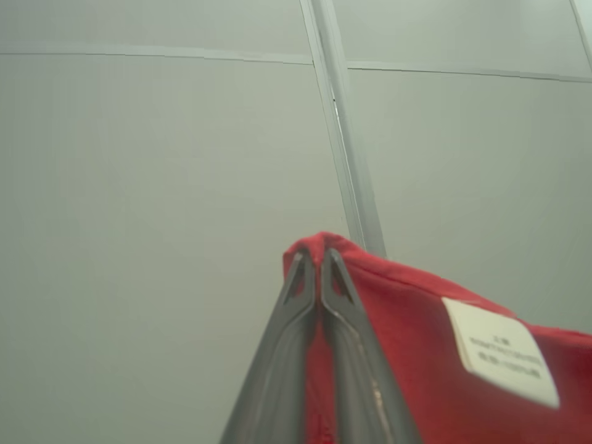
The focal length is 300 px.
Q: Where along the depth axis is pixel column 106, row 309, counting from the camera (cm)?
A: ~43 centimeters
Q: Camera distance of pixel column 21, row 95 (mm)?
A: ~447 millimeters
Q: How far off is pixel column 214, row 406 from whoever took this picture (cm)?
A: ~46 centimeters
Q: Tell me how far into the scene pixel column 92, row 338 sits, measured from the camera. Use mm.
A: ~422 millimeters
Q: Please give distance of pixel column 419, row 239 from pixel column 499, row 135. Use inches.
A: ~14 inches
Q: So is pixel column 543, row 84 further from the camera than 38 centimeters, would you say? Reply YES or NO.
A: YES
